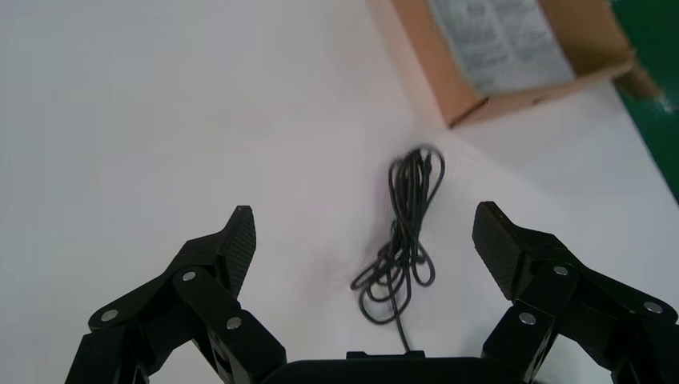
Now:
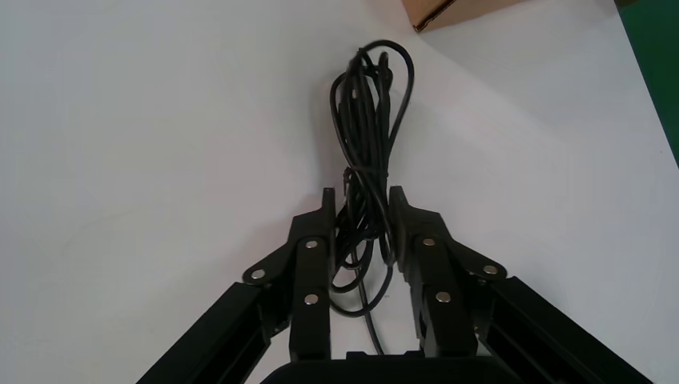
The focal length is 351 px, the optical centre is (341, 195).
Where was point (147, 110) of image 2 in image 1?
[259, 161]
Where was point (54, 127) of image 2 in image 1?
[207, 169]
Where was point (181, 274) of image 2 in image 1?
[269, 269]
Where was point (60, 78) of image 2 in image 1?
[214, 140]
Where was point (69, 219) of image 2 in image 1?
[208, 226]
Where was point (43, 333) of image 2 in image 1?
hidden
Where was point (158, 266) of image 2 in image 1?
[256, 263]
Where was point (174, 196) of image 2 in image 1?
[269, 218]
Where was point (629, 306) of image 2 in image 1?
hidden
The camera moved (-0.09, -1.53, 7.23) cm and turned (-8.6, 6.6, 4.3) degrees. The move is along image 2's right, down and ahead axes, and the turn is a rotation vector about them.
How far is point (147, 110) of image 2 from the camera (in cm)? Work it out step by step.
In image 1: (259, 161)
Lens distortion: small
Corrected for the turn = (259, 161) rotated by (8.6, -6.6, -4.3) degrees = (208, 113)
Parallax in x = 208 - 147 = 61 px
Pixels from centre = 208 - 341 = -133 px
Depth = (focal length * move right - pixels from centre * move ahead) / parallax = (351 * (-0.09) - (-133) * 7.23) / 61 = (-31.59 - (-961.59)) / 61 = 930 / 61 = 15.2 cm
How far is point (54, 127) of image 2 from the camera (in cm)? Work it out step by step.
In image 1: (207, 169)
Lens distortion: small
Corrected for the turn = (207, 169) rotated by (8.6, -6.6, -4.3) degrees = (151, 125)
Parallax in x = 151 - 54 = 97 px
Pixels from centre = 151 - 341 = -190 px
Depth = (focal length * move right - pixels from centre * move ahead) / parallax = (351 * (-0.09) - (-190) * 7.23) / 97 = (-31.59 - (-1373.7)) / 97 = 1342.11 / 97 = 13.8 cm
